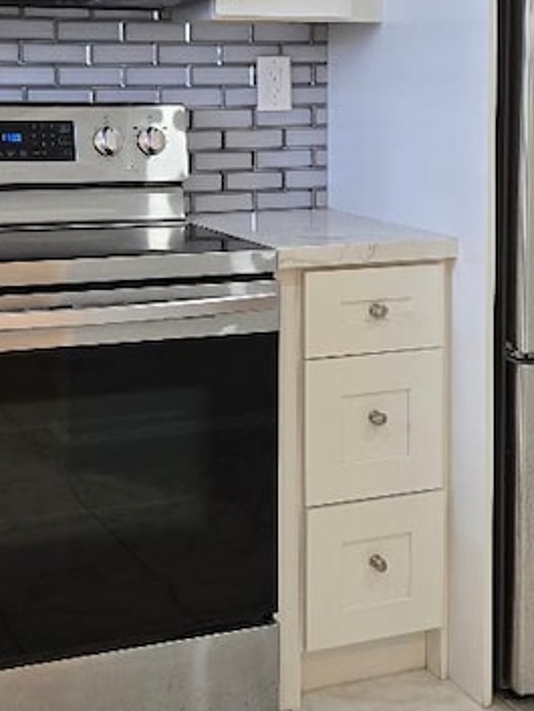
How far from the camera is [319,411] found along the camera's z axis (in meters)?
2.57

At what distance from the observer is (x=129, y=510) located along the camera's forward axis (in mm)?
2414

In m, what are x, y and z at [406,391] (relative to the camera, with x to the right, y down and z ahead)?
(0.27, 0.07, 2.64)

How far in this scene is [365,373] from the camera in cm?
260

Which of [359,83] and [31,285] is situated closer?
[31,285]

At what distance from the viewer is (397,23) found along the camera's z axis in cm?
275

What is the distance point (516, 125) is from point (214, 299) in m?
0.62

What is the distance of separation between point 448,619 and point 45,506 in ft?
2.89

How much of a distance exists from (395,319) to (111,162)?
70 centimetres

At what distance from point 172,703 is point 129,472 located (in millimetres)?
433

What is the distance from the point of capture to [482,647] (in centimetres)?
263

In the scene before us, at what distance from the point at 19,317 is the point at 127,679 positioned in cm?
68

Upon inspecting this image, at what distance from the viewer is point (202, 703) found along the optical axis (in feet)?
8.30

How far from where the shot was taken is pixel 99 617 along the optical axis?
2435mm

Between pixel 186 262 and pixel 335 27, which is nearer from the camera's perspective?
pixel 186 262

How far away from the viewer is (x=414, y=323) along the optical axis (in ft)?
8.55

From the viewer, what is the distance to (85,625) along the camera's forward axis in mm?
2429

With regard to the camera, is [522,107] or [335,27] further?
[335,27]

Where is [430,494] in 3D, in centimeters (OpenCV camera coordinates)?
(32, 27, 269)

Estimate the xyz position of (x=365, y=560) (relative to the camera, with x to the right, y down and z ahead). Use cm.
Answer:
(19, 39, 267)

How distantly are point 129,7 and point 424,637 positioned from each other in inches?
56.3
